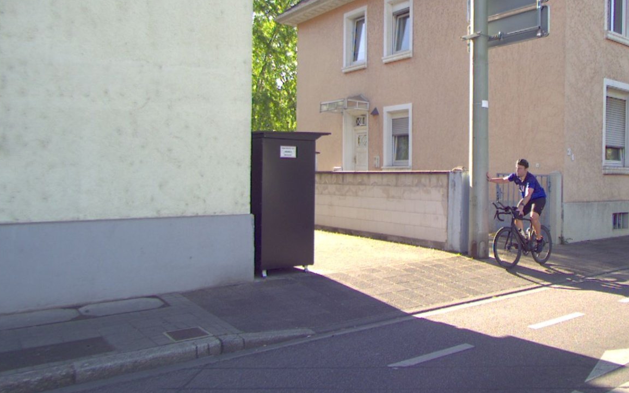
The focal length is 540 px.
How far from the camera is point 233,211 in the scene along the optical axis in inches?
287

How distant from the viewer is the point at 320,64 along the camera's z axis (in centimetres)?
1977

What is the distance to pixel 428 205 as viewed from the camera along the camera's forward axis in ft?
34.0

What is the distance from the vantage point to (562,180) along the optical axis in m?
11.4

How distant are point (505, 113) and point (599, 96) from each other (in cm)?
223

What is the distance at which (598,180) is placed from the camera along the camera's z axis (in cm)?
1225

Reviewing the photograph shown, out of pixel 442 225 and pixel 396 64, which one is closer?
pixel 442 225

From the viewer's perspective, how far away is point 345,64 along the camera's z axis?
60.3ft

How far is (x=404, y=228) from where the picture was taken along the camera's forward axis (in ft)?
36.1

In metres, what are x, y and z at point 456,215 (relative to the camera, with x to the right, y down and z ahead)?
(2.62, 0.34, 9.73)

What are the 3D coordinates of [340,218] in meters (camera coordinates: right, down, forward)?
(0.66, 0.50, 12.86)

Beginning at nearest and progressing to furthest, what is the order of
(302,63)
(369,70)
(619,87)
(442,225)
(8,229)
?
1. (8,229)
2. (442,225)
3. (619,87)
4. (369,70)
5. (302,63)

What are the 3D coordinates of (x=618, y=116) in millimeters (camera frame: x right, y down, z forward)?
(7862, -1987, 13018)

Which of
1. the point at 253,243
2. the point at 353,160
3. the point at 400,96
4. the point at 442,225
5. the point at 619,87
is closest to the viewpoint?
the point at 253,243

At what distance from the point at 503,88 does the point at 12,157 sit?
34.6ft

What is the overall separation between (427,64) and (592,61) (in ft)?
15.1

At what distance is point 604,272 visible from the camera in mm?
8592

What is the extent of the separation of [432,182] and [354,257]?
2.34 metres

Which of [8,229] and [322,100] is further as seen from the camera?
[322,100]

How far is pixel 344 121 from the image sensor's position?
60.9 feet

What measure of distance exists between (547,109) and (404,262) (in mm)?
5874

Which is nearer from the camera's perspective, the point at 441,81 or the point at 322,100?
the point at 441,81

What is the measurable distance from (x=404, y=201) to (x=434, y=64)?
218 inches
